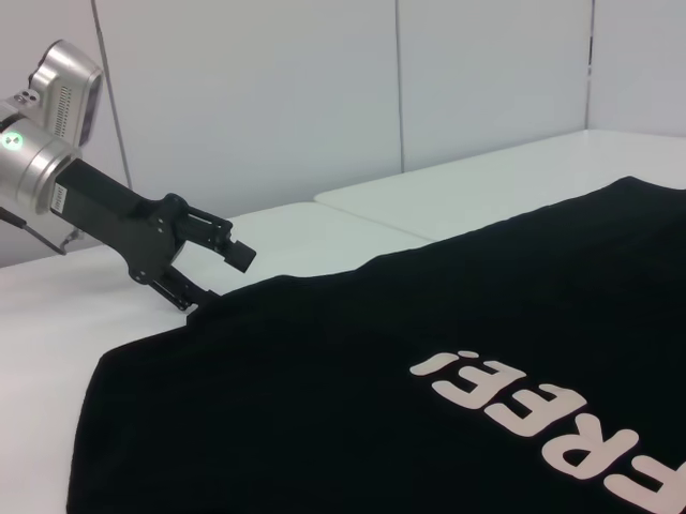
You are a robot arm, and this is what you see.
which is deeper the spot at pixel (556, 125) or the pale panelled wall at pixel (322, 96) spot at pixel (556, 125)
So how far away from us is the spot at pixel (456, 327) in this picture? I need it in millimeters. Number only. 477
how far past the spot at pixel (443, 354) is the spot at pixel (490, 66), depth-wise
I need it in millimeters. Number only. 602
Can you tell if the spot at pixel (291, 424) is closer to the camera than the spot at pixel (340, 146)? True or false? true
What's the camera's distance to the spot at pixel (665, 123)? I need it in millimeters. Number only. 1069
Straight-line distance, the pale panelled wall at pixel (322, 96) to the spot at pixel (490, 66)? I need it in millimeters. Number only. 303
